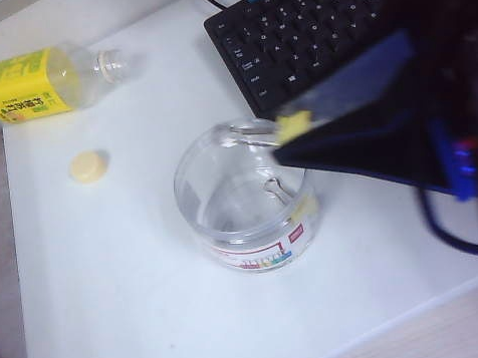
Query: If the small round yellowish cap @ (88, 165) were tagged 'small' and the yellow-labelled plastic bottle @ (51, 80) tagged 'large', would the tags be wrong?
Result: no
Query: To slide the yellow-labelled plastic bottle @ (51, 80) toward the centre of the photo, which side of it should I push, right or left?
Result: left
Query: Pushing a blind up over this picture from the bottom, which disappears first: the small round yellowish cap @ (88, 165) or the yellow-labelled plastic bottle @ (51, 80)?
Result: the small round yellowish cap
